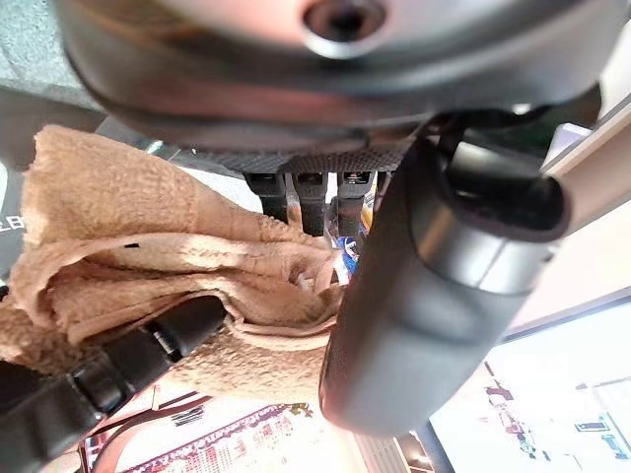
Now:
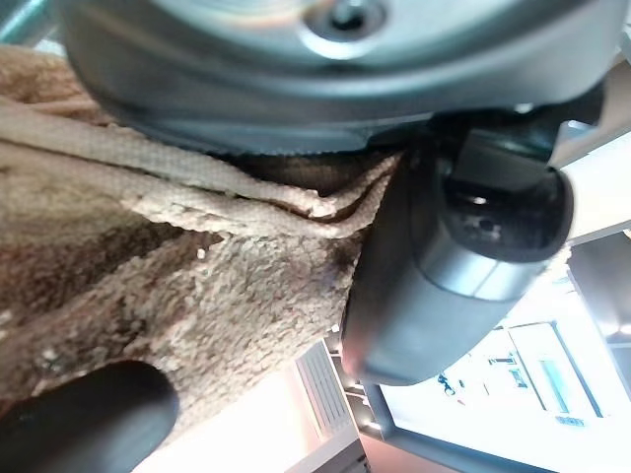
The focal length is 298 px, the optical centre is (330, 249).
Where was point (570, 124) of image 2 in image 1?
on the gripper
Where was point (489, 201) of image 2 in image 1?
on the gripper
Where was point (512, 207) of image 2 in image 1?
on the gripper
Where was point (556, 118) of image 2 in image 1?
on the gripper
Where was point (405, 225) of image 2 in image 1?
on the gripper
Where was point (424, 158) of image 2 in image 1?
on the gripper
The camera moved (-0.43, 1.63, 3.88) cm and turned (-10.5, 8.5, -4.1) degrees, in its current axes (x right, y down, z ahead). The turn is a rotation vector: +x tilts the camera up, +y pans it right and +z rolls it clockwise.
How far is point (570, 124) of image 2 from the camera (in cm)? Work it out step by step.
In image 1: it moves with the camera, so can't triangulate
Depth ≈ 5.7 cm
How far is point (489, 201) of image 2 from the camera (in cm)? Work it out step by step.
In image 1: it moves with the camera, so can't triangulate
Depth ≈ 6.0 cm
